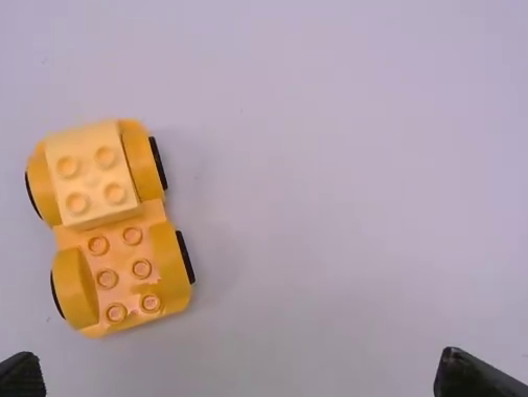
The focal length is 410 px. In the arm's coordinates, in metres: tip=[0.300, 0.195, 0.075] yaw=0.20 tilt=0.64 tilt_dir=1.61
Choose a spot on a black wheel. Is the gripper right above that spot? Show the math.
Black wheel: at (179, 236)
Going straight down, the gripper lands at: (212, 331)
Offset right in the picture ~ -0.016 m
Offset up in the picture ~ 0.045 m
Picture right, in the arm's axes = (cos(yaw), sin(yaw)) = (cos(0.20), sin(0.20)) = (0.980, 0.199)
Picture up, in the arm's axes = (-sin(yaw), cos(yaw)) = (-0.199, 0.980)
Move = offset right * picture right + offset up * picture up = -0.016 * (0.980, 0.199) + 0.045 * (-0.199, 0.980) = (-0.025, 0.041) m
New position = tip + move = (0.300, 0.195) + (-0.025, 0.041) = (0.275, 0.236) m
Distance to move = sqrt((-0.025)**2 + 0.041**2) = 0.048 m
Lined up (within 0.02 m)? 0.048 >= 0.02, so no
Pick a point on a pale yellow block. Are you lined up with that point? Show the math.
Pale yellow block: at (89, 170)
Going straight down, the gripper lands at: (212, 331)
Offset right in the picture ~ -0.054 m
Offset up in the picture ~ 0.070 m
Picture right, in the arm's axes = (cos(yaw), sin(yaw)) = (cos(0.20), sin(0.20)) = (0.980, 0.199)
Picture up, in the arm's axes = (-sin(yaw), cos(yaw)) = (-0.199, 0.980)
Move = offset right * picture right + offset up * picture up = -0.054 * (0.980, 0.199) + 0.070 * (-0.199, 0.980) = (-0.067, 0.058) m
New position = tip + move = (0.300, 0.195) + (-0.067, 0.058) = (0.233, 0.253) m
Distance to move = sqrt((-0.067)**2 + 0.058**2) = 0.089 m
Lined up (within 0.02 m)? 0.089 >= 0.02, so no
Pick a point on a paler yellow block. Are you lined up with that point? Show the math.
Paler yellow block: at (121, 272)
Going straight down, the gripper lands at: (212, 331)
Offset right in the picture ~ -0.042 m
Offset up in the picture ~ 0.028 m
Picture right, in the arm's axes = (cos(yaw), sin(yaw)) = (cos(0.20), sin(0.20)) = (0.980, 0.199)
Picture up, in the arm's axes = (-sin(yaw), cos(yaw)) = (-0.199, 0.980)
Move = offset right * picture right + offset up * picture up = -0.042 * (0.980, 0.199) + 0.028 * (-0.199, 0.980) = (-0.047, 0.019) m
New position = tip + move = (0.300, 0.195) + (-0.047, 0.019) = (0.253, 0.214) m
Distance to move = sqrt((-0.047)**2 + 0.019**2) = 0.051 m
Lined up (within 0.02 m)? 0.051 >= 0.02, so no
